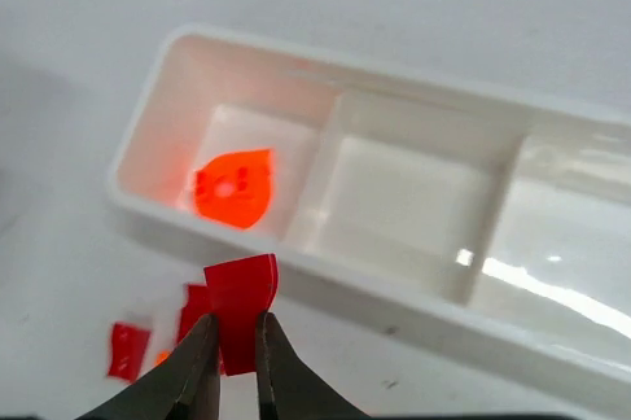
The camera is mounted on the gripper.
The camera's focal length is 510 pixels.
1. If the robot turns its camera a little to the right, does the white tray at pixel column 486, row 226 move toward the middle of the view?
yes
2. Sliding the white tray at pixel column 486, row 226 straight sideways out of the frame, which way is the longer trip, left or right?
left
